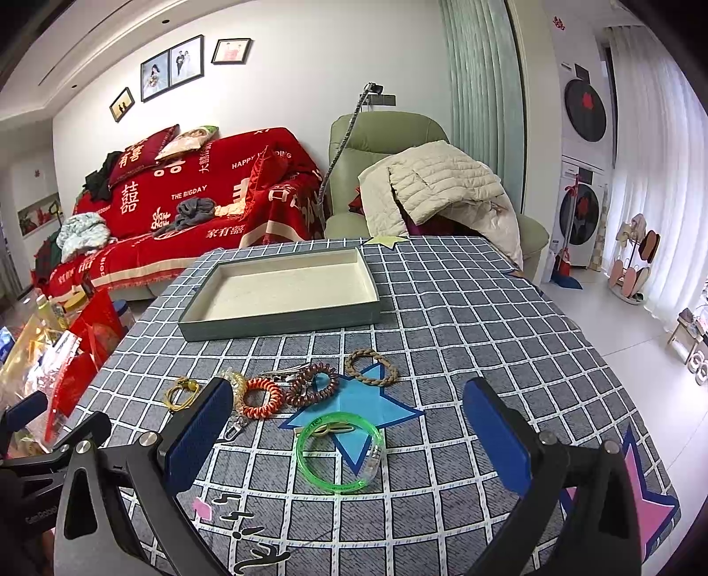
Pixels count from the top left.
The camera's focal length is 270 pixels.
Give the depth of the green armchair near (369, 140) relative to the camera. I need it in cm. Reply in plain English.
Somewhere near 132.1 centimetres.
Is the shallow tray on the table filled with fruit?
No, the tray is empty.
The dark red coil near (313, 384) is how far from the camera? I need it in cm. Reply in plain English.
About 28.8 centimetres.
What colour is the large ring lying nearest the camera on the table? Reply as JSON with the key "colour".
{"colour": "green"}
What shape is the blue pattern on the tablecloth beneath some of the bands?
The blue pattern is shaped like a star.
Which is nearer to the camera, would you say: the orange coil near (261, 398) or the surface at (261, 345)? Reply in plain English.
The orange coil near (261, 398) is closer.
